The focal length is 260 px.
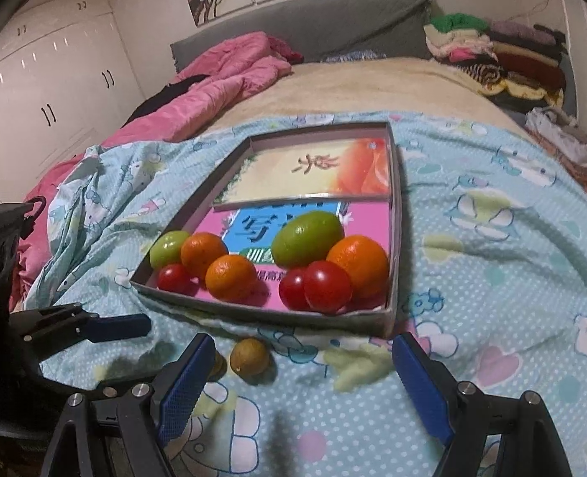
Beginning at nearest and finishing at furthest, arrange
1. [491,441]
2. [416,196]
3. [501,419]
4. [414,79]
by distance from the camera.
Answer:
[501,419] → [491,441] → [416,196] → [414,79]

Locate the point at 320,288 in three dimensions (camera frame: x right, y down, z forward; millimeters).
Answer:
(14, 26, 130)

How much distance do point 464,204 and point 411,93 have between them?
519 millimetres

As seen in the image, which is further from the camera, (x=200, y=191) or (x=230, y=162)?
(x=230, y=162)

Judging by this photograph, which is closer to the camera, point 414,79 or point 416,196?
point 416,196

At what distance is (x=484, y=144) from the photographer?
276 millimetres

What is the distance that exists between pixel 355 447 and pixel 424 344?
0.068 meters

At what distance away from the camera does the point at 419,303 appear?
15.4cm

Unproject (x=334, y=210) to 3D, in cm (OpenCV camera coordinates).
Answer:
(3.9, -2.7, 24.2)

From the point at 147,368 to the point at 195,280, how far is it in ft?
0.301

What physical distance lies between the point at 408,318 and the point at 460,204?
4.88 inches

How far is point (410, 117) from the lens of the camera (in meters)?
0.376

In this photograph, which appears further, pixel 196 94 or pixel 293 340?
pixel 196 94

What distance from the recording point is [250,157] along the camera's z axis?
0.376 metres

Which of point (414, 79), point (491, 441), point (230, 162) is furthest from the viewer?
point (414, 79)

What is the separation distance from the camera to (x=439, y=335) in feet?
0.394

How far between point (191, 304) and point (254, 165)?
227mm

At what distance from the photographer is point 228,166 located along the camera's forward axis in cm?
35.0

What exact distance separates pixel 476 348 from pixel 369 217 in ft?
0.468

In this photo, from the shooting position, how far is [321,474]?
9.3cm

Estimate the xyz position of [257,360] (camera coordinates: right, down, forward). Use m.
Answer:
(-0.023, 0.076, 0.148)

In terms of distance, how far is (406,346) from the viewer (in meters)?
0.094

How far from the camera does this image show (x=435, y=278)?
0.163 metres
